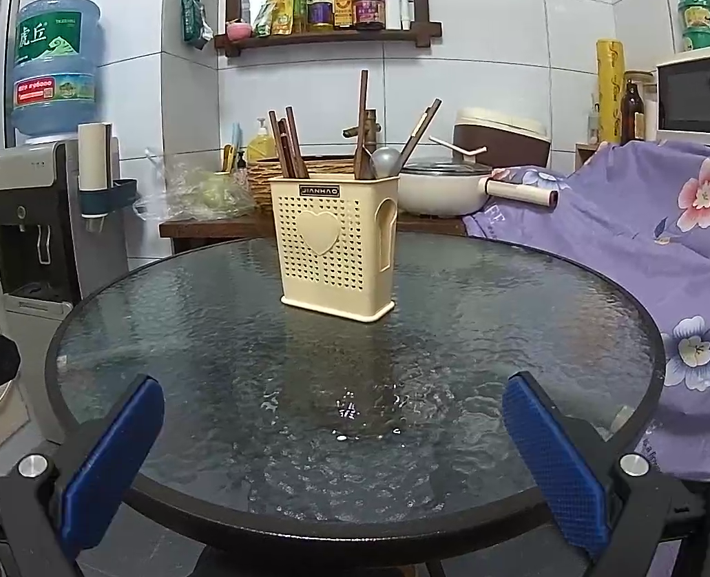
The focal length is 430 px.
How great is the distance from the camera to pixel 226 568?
26.4cm

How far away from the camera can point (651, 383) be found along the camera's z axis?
31.6 centimetres

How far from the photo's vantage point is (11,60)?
32.42 inches

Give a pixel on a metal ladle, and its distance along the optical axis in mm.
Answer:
(387, 160), 458 mm

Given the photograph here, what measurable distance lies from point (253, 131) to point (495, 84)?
0.873 meters

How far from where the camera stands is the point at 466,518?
0.212 meters

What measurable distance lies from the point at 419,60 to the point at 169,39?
2.675 ft

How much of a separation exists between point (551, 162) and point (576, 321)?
3.613 feet

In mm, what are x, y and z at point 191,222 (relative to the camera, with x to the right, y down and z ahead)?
(-436, -174, 1067)

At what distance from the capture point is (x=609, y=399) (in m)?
0.310

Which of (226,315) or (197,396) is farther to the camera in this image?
(226,315)

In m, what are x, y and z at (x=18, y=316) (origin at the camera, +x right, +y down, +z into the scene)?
(-0.963, 0.104, 0.941)

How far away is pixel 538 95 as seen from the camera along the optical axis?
1.274m

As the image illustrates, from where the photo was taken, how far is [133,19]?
3.005 ft

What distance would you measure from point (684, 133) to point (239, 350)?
1.139 m

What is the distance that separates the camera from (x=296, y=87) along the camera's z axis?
52.81 inches

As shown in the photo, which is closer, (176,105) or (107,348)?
(107,348)

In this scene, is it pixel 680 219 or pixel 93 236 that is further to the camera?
pixel 93 236

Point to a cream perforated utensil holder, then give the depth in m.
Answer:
[337,250], 0.465 m

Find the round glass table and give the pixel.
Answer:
(228, 360)
